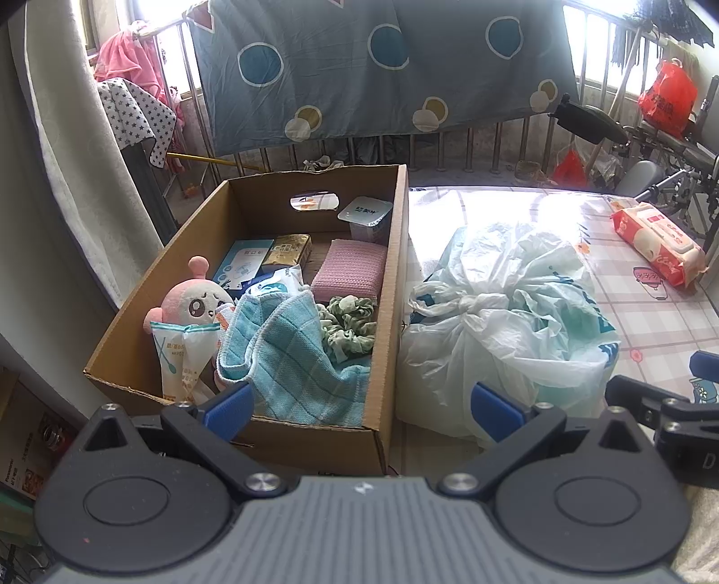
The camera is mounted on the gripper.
- Tell me how far into the scene point (425, 327) sits, measured from the camera.
- 27.0 cm
- Which one is farther, camera-wise: point (87, 240) or point (390, 342)?
- point (87, 240)
- Could you check if point (413, 261) is closer to the camera than 69 cm? Write 1 for yes and 0 for no.
- 1
- Which is closer to where the photo was taken from, point (227, 257) or point (170, 270)?
- point (170, 270)
- Let me know the depth of point (208, 207).
- 43.9 cm
- Measure the straight-line distance from point (390, 342) to point (413, 261).
- 24.1 cm
- How far is point (425, 327) located from point (87, 240)?
- 64.8 cm
